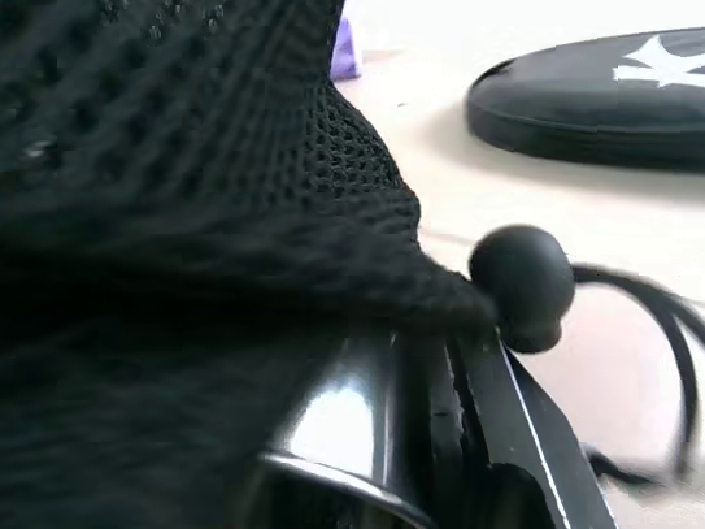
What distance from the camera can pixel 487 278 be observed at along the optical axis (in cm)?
8.2

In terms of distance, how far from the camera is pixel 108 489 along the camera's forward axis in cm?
4.6

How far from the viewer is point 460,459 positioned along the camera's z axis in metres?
0.065

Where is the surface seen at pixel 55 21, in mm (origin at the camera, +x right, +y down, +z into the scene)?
(-27, -22, 45)

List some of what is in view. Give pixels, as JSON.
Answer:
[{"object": "black cord bead", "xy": [522, 283]}, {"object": "metal cup", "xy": [322, 456]}]

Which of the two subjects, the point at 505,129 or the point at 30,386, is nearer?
the point at 30,386

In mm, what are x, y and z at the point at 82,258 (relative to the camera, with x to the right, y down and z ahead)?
(-25, -1, 47)

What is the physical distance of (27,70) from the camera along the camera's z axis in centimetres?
4.4

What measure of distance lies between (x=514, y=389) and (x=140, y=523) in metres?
0.048

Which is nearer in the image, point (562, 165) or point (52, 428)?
point (52, 428)

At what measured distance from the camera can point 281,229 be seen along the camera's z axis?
0.060 m

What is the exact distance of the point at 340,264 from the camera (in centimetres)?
6.1

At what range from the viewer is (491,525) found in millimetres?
61

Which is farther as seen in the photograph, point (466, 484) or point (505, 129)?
point (505, 129)

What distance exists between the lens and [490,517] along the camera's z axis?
61 millimetres

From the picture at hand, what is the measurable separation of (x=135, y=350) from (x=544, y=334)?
0.206 ft

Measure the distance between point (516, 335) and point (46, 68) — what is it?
7.2 cm

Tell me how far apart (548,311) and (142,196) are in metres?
0.062
